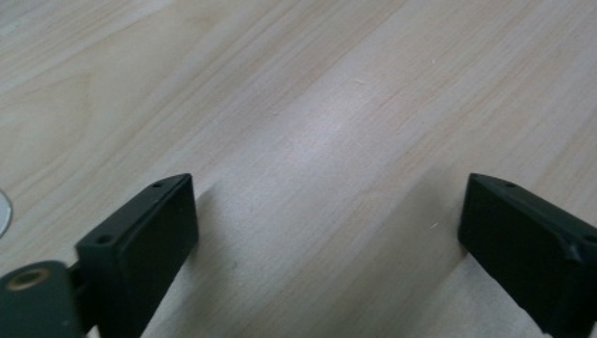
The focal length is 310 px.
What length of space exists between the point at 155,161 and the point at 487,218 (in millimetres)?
105

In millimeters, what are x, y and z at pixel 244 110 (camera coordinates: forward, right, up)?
(114, -20, 22)

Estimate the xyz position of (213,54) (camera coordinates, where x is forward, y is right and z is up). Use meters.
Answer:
(0.121, -0.034, 0.046)

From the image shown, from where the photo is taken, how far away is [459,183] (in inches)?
4.17

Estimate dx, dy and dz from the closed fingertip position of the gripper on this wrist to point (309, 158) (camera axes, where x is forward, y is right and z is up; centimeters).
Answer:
(-0.5, -0.6, 1.1)

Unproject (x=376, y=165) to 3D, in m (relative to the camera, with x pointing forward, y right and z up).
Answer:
(0.108, 0.027, 0.001)

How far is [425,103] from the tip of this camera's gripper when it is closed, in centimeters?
5.0

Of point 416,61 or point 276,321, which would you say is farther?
point 416,61

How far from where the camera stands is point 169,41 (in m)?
0.12

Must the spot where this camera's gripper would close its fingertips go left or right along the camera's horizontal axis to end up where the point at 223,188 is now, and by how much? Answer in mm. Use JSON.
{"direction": "left", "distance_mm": 36}

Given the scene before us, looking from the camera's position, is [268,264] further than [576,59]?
No

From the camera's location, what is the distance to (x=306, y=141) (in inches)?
4.34

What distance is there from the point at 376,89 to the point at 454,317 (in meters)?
0.08

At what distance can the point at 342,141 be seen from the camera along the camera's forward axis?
110 millimetres

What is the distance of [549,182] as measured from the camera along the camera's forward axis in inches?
4.18

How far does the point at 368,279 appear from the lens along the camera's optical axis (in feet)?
0.32

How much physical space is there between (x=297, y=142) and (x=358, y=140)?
2.2 centimetres

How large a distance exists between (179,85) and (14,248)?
77 millimetres

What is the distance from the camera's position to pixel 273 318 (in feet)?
0.30

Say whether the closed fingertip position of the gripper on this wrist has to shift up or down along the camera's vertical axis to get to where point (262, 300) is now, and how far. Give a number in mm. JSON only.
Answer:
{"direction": "down", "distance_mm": 33}

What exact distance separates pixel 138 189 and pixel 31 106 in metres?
0.06

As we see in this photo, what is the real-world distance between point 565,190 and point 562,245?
0.07 meters

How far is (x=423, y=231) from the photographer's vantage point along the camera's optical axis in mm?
101

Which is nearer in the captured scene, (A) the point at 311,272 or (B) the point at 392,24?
(A) the point at 311,272

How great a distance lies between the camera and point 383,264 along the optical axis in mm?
98
